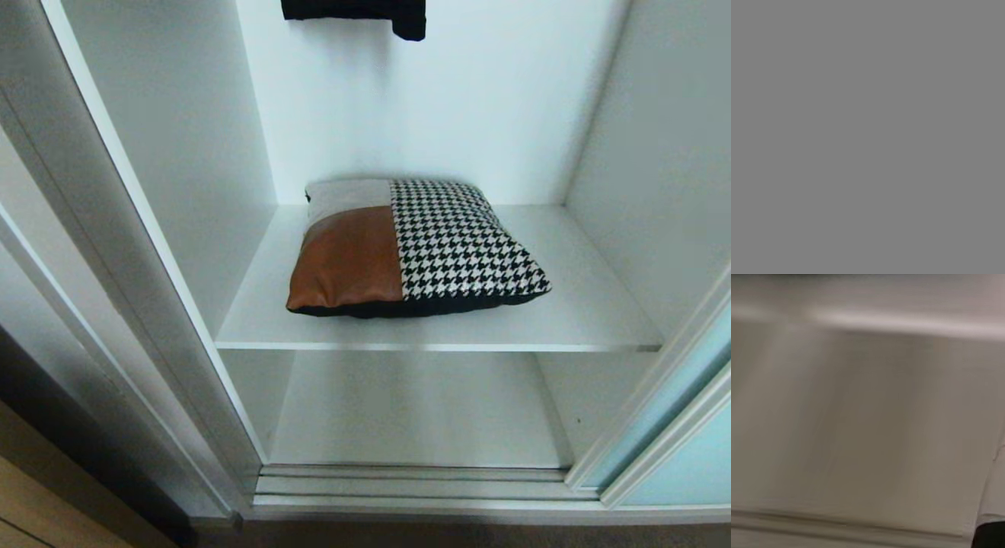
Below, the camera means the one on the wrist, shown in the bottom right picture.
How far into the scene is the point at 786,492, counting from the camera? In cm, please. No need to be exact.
Maybe 100 cm.
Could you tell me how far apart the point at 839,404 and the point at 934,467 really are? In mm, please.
It comes to 222 mm.
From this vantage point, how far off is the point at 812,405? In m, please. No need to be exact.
1.09 m from the camera.
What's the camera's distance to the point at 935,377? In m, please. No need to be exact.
Approximately 1.07 m.
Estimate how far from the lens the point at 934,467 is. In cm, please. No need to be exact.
Roughly 96 cm.
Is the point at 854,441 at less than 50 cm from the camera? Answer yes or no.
no
